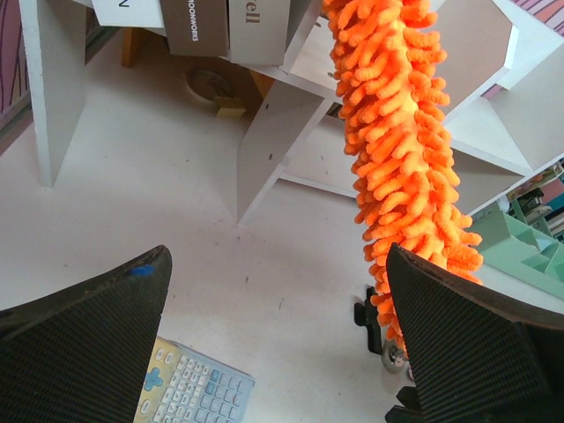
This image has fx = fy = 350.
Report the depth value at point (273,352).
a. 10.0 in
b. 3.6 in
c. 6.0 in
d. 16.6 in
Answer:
d.
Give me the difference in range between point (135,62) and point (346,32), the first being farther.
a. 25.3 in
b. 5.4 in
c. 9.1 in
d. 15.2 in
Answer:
d.
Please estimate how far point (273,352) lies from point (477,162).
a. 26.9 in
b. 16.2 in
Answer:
b.
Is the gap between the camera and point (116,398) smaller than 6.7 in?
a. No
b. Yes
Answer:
b.
